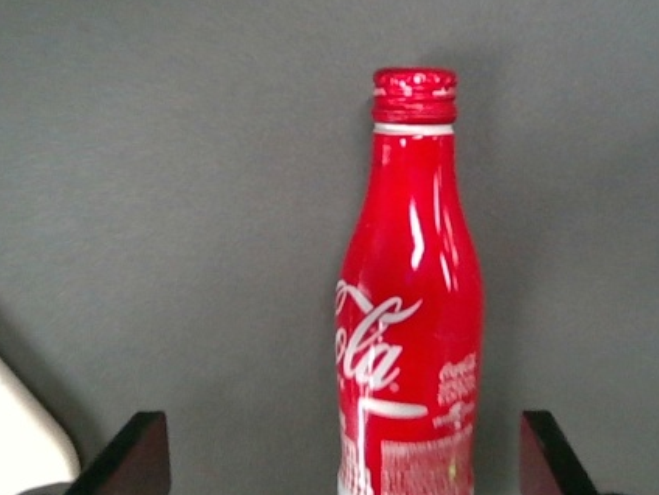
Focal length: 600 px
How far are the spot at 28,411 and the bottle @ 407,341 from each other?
17.1 centimeters
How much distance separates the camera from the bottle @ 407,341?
17.8 centimeters
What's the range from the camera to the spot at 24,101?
23.2 centimeters
